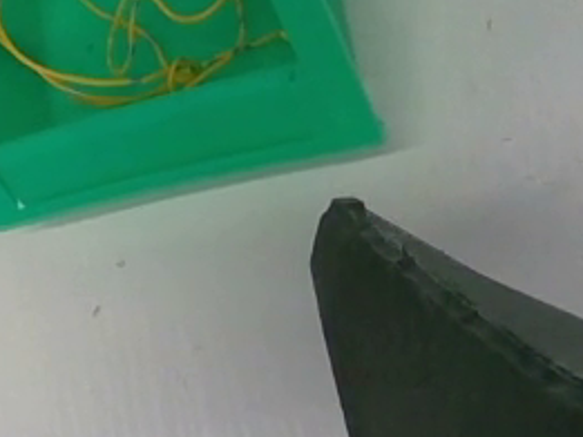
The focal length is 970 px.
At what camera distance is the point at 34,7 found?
309 millimetres

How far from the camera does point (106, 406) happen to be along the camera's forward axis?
0.974 feet

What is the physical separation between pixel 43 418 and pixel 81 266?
49 mm

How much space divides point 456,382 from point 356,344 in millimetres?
34

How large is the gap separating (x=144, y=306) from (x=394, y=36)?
4.25 inches

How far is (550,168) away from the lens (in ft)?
0.857

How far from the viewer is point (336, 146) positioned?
0.813 ft

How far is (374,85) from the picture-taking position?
0.910 ft

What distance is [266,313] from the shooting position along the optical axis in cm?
28.3

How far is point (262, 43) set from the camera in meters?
0.284

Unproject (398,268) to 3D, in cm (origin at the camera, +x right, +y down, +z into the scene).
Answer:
(1.2, 0.6, 12.0)

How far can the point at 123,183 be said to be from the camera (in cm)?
26.4

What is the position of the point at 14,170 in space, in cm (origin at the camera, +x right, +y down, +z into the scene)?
(-7.8, -1.3, 26.6)

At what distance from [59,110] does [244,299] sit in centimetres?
8.8

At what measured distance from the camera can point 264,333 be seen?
283 mm

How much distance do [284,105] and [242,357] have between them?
81 mm

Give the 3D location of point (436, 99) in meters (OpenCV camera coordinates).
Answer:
(0.037, -0.033, 0.271)
